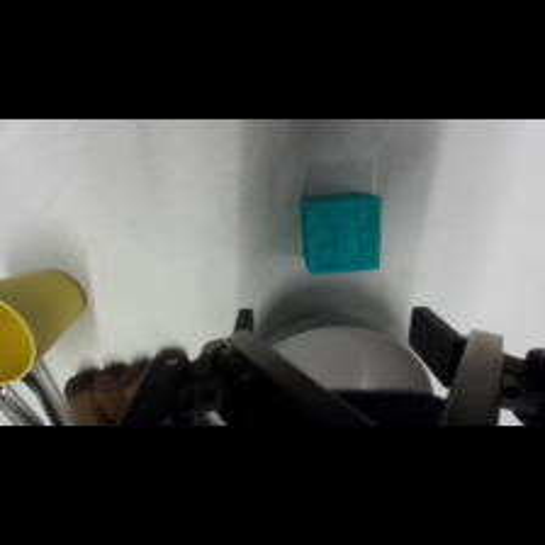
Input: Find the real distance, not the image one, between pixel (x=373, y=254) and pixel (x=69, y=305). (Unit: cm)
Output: 26.2 centimetres.
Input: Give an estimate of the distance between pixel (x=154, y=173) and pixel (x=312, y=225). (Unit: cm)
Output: 14.4 centimetres.
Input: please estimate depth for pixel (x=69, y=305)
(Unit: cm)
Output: 26.0 centimetres.
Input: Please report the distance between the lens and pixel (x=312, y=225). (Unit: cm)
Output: 21.7 centimetres.
